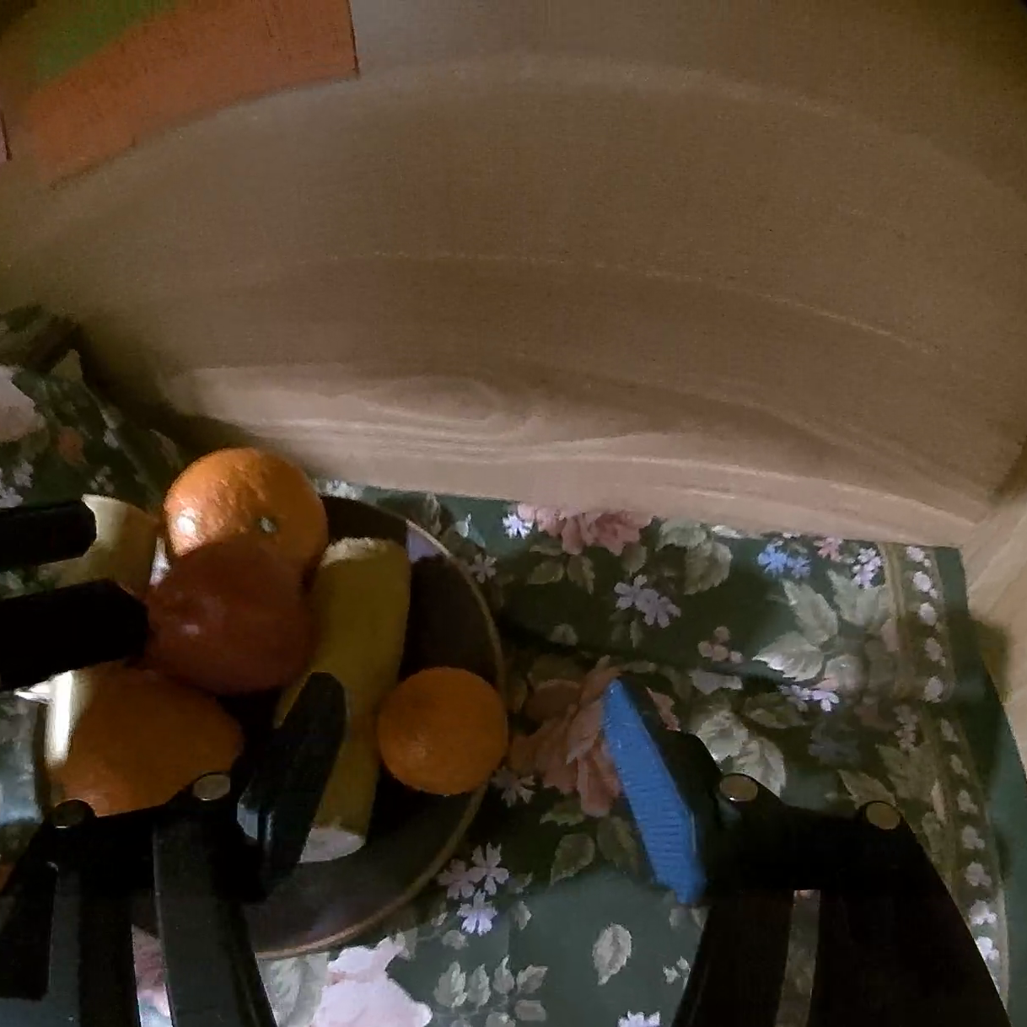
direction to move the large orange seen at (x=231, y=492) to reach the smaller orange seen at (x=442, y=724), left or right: right
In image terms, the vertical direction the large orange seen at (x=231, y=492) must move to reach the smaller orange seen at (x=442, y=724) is down.
